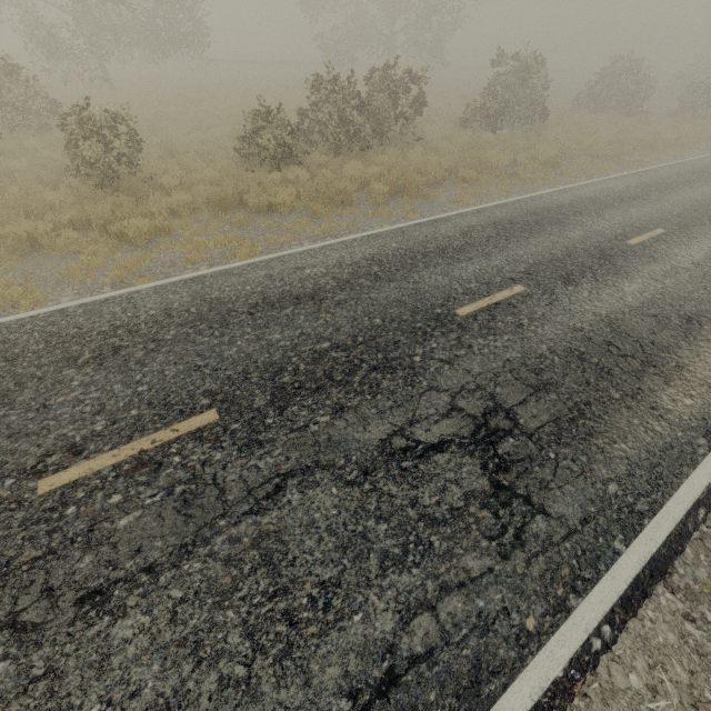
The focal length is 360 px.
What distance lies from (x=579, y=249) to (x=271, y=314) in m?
7.18

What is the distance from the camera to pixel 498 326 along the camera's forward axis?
5.85m

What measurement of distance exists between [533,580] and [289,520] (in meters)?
2.29

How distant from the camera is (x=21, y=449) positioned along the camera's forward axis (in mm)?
3795

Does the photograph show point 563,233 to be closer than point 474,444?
No

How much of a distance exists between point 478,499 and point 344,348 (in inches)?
104

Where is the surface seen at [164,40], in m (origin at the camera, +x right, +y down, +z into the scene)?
(-11.41, -18.85, 21.28)

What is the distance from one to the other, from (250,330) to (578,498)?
4.73 metres

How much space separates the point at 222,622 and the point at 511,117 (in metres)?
25.5

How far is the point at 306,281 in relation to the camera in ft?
21.9

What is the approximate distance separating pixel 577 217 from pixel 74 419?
1184 centimetres

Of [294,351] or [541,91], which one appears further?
[541,91]

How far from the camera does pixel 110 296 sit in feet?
20.2

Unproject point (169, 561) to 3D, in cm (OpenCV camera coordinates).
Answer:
(-162, 179, 309)

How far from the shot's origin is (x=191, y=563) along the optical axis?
3.09m

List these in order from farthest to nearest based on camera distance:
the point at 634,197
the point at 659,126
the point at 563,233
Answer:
the point at 659,126 > the point at 634,197 > the point at 563,233

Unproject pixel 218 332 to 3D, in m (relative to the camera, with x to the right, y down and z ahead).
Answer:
(-2.08, -0.35, 5.40)

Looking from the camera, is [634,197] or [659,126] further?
[659,126]

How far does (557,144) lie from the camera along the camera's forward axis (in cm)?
1781

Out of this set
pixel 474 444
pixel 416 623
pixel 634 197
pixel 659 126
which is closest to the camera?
pixel 416 623

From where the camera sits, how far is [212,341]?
17.2 feet

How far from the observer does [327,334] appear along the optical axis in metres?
5.46

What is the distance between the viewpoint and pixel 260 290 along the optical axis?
6.38 metres
